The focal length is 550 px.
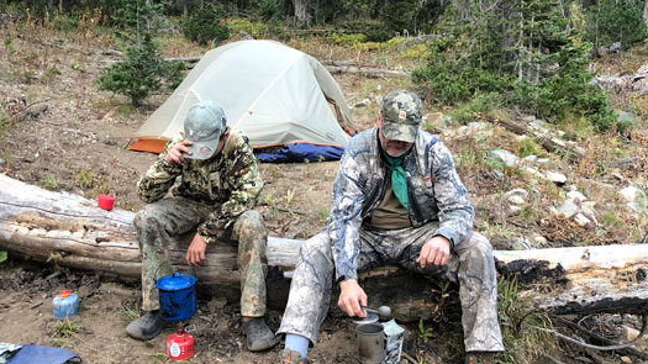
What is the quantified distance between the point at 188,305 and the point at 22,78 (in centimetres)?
735

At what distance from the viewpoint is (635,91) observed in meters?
10.9

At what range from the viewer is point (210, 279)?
3.67 m

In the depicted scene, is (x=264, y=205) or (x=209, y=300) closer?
(x=209, y=300)

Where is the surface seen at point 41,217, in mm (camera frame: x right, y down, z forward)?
(-2026, 256, 3994)

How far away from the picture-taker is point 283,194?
19.9ft

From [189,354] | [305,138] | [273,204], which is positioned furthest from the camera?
[305,138]

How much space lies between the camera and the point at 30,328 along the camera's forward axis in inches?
134

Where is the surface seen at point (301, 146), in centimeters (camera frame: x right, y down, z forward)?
(-30, -48, 738)

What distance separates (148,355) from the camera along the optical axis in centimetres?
320

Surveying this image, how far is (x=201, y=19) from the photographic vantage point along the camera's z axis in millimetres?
15479

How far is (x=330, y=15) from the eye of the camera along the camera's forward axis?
21572 millimetres

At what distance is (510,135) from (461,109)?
1.24 metres

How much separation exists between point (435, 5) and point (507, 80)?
34.5 feet

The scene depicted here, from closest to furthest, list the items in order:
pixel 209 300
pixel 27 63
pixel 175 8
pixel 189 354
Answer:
pixel 189 354, pixel 209 300, pixel 27 63, pixel 175 8

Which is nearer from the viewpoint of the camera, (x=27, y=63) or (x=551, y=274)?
(x=551, y=274)

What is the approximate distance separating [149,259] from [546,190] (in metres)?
4.21

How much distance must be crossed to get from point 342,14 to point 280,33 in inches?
179

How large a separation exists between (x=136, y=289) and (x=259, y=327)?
1088 mm

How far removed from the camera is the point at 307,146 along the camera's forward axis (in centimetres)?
740

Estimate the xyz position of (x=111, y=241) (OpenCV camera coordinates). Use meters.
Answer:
(-1.46, 0.41, 3.82)

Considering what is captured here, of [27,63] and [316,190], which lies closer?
[316,190]

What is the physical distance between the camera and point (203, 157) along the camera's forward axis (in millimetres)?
3437
